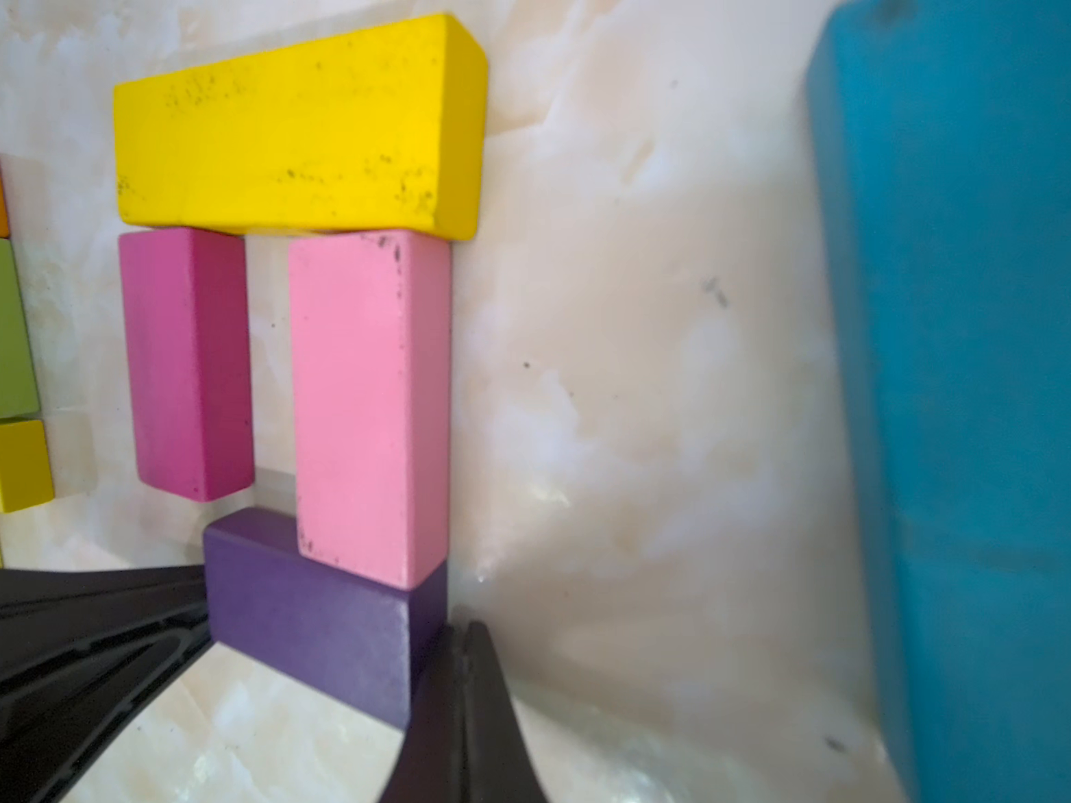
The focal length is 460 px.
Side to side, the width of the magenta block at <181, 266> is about 1.2 in.
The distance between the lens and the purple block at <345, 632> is 3.5 in.
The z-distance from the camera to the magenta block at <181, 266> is 4.1 in.
